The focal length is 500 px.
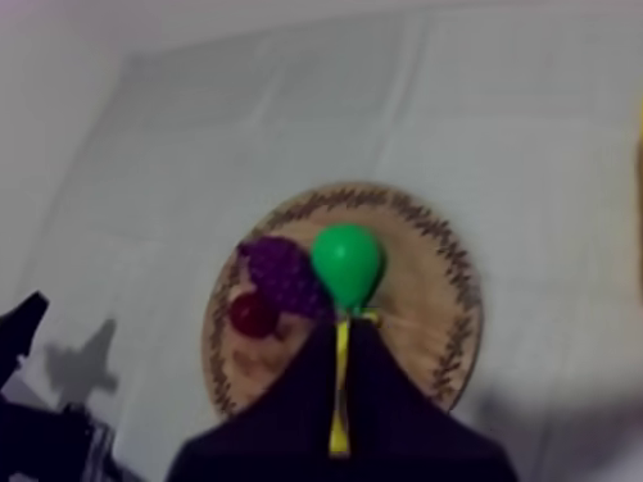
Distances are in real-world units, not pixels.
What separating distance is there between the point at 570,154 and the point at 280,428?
1.484 ft

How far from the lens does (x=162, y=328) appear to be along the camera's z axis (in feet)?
1.96

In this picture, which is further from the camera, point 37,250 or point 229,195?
point 37,250

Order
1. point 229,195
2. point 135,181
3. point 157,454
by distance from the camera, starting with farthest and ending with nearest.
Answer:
1. point 135,181
2. point 229,195
3. point 157,454

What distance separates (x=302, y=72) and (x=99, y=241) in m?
0.41

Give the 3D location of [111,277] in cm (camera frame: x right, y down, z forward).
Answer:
(-31.2, 5.3, 69.1)

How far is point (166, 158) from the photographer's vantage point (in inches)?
29.08

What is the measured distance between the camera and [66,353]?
2.234ft

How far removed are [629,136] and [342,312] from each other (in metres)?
0.33

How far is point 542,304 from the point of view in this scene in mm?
396

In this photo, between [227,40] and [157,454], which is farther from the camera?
[227,40]

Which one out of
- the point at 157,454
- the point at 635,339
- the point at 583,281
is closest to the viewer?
the point at 635,339

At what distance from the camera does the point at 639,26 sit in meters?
0.45

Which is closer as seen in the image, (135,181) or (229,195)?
(229,195)

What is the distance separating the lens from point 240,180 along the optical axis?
0.63 m

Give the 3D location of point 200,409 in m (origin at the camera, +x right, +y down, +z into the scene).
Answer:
(-0.136, 0.186, 0.522)

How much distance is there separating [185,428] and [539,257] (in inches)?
16.33

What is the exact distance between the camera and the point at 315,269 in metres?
0.47

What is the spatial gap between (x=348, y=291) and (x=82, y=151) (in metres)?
0.70

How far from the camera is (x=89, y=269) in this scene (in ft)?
2.38

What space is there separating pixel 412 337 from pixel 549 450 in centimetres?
15.8

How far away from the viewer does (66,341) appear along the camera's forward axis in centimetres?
69.1

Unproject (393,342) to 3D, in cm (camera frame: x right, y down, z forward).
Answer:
(6.5, 9.3, 44.4)
